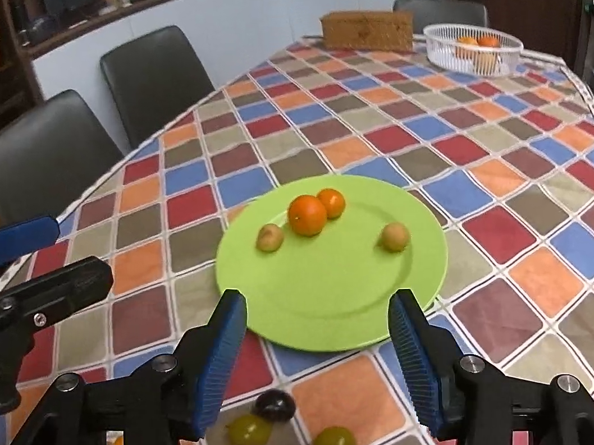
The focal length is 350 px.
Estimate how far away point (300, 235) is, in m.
0.362
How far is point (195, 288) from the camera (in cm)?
32.6
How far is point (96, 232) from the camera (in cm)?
40.9
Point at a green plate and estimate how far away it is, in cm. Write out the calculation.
Position in the image: (316, 294)
Endpoints: (217, 280), (446, 245)
Apparent size = √((446 - 217)² + (280 - 245)²) = 232 px
Physical size ≈ 21.7 cm
Distance = focal length × physical size / apparent size = 350 × 21.7 / 232 = 32.7 cm
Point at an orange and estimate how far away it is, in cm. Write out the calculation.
Position in the image: (307, 215)
Endpoints: (307, 195), (307, 236)
Apparent size = 236 - 195 = 41 px
Physical size ≈ 4.2 cm
Distance = focal length × physical size / apparent size = 350 × 4.2 / 41 = 35.9 cm
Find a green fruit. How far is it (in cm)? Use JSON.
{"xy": [335, 444], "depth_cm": 18.5}
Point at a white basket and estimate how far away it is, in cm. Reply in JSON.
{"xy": [447, 54], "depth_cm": 73.2}
